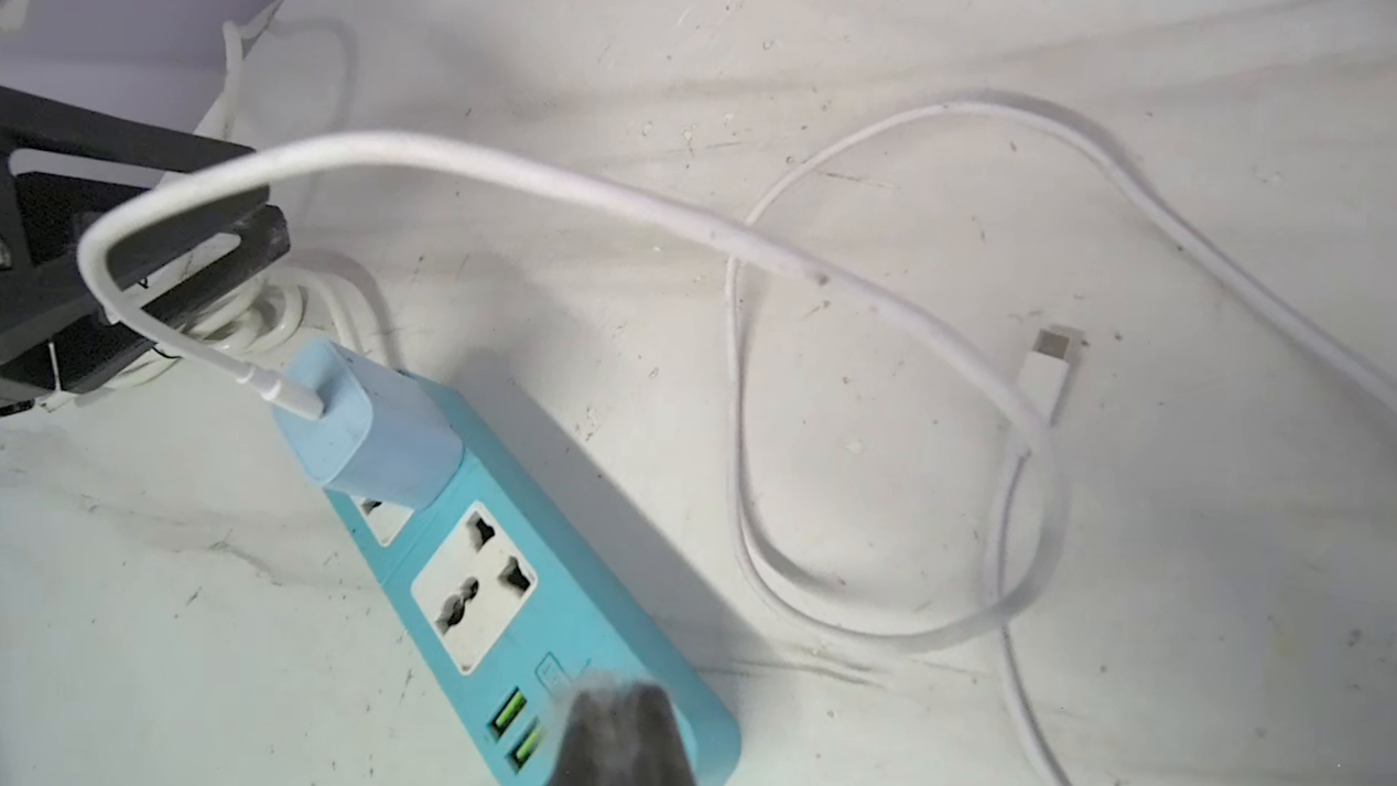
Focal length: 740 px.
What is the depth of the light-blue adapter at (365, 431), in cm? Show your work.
Actual size ≈ 3.7 cm
Opposite edges: (336, 492), (394, 371)
Size in pixels = √((394 - 336)² + (492 - 371)²) = 134 px
Distance from the camera = focal length · actual size / size in pixels = 740 · 3.7 / 134 = 20.4 cm
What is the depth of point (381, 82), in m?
0.383
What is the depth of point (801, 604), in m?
0.206
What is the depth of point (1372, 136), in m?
0.183
